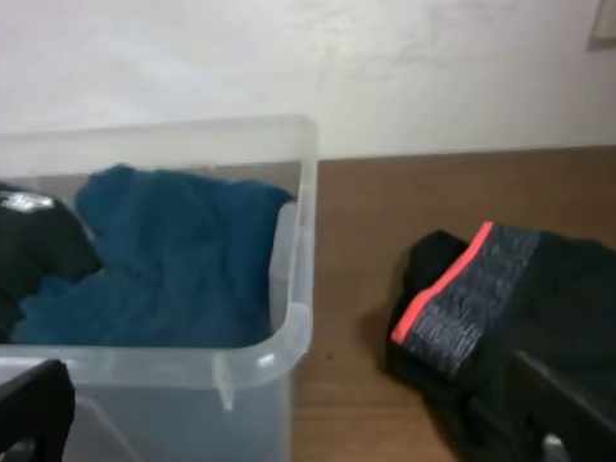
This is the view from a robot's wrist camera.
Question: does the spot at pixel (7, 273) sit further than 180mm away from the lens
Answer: Yes

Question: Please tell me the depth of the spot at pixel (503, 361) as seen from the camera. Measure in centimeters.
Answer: 25.0cm

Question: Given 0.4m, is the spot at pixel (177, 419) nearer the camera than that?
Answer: Yes

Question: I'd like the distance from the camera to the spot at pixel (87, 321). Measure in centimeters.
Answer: 25.0cm

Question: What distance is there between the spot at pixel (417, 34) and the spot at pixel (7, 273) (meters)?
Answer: 0.520m

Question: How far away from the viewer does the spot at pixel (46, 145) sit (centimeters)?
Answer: 38.6cm

